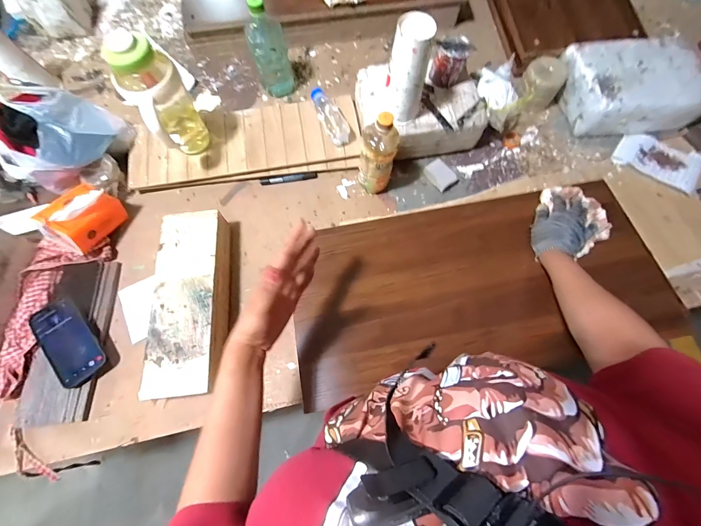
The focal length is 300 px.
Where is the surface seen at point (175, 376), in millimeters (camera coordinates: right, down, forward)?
(-282, 183, 482)

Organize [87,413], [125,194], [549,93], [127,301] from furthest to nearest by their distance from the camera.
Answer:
[549,93]
[125,194]
[127,301]
[87,413]

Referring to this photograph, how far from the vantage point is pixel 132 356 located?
58.0 centimetres

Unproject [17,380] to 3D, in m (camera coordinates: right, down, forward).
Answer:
(-0.608, 0.214, 0.545)

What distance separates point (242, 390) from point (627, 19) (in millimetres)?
1238

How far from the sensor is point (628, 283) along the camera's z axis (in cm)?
63.7

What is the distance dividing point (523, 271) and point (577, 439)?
47.2 centimetres

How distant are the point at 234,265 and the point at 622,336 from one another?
0.645 meters

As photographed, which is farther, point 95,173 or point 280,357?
point 95,173

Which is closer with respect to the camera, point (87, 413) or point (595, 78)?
point (87, 413)

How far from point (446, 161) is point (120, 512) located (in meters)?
1.935

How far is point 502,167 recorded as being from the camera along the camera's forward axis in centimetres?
74.5

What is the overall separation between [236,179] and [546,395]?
2.272ft

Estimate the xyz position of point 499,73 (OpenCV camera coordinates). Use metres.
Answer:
(0.346, -0.441, 0.697)

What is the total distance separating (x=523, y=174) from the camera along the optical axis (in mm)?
732

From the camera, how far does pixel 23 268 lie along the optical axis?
23.22 inches

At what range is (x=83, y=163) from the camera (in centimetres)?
62.0

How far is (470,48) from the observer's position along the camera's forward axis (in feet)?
2.000

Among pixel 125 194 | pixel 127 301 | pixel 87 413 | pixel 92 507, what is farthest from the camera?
pixel 92 507

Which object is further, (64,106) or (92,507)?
(92,507)

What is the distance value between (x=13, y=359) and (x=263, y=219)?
0.520 metres

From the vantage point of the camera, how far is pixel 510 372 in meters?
0.250

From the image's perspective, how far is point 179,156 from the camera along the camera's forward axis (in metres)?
0.689
